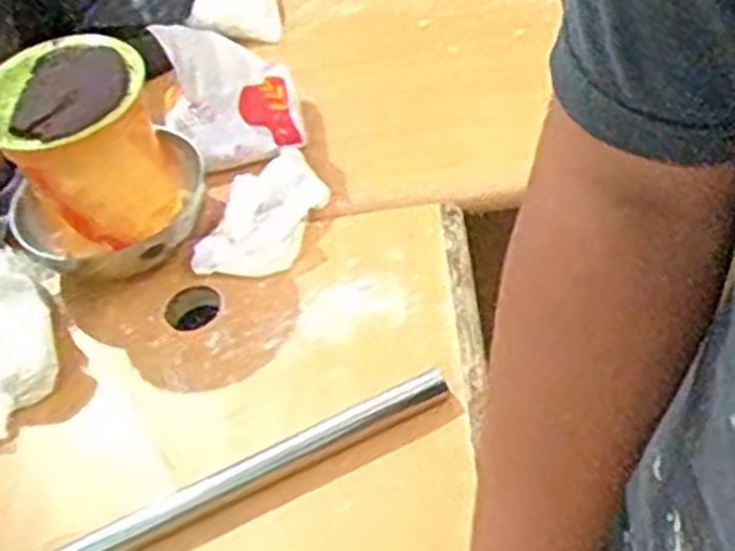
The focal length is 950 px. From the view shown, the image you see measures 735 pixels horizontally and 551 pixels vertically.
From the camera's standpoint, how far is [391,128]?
3.056 feet

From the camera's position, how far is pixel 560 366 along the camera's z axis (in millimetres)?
382

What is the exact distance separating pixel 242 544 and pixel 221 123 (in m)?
0.414

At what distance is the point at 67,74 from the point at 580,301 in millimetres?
526

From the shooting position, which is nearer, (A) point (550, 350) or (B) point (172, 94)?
(A) point (550, 350)

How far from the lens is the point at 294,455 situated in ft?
2.257

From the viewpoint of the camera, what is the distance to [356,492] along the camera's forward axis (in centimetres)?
68.8

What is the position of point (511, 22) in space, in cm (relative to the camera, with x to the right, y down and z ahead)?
(15.5, -27.2, 101.5)

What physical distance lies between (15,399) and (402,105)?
1.509 feet

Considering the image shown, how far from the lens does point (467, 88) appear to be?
966 millimetres

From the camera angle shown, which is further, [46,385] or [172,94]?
[172,94]

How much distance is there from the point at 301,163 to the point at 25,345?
0.297 m

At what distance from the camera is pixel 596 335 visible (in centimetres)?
37.6

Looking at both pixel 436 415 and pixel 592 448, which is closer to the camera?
pixel 592 448

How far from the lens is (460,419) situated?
0.705m

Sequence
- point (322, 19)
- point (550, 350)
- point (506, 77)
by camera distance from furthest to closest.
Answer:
point (322, 19), point (506, 77), point (550, 350)

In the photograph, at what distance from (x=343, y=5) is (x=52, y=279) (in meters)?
0.478

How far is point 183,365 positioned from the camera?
0.781m

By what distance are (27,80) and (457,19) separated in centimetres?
48.0

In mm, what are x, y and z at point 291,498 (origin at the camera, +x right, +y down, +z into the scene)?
(-55, 162, 688)

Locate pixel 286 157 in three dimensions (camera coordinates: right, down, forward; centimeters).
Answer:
(-7.7, -11.3, 90.4)

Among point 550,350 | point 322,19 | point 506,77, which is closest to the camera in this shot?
point 550,350

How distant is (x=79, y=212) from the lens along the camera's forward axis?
797 mm
